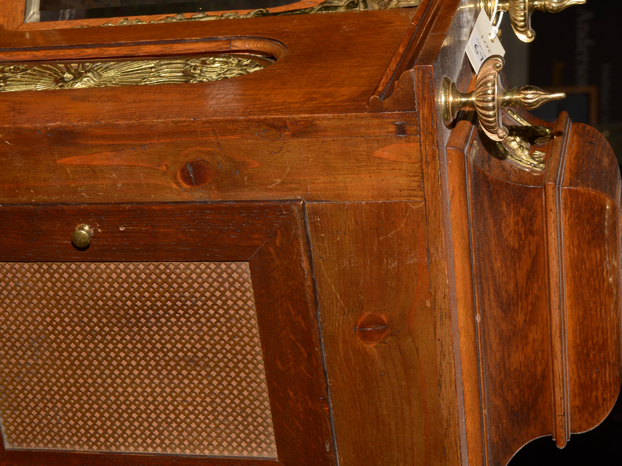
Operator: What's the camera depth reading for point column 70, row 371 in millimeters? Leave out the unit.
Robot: 852
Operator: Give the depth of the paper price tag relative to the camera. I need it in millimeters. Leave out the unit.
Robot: 862
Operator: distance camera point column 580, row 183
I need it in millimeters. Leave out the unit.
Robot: 808
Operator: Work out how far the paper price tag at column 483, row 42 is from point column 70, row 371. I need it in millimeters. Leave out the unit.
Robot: 328
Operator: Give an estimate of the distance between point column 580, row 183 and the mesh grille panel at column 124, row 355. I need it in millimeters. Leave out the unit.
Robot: 286
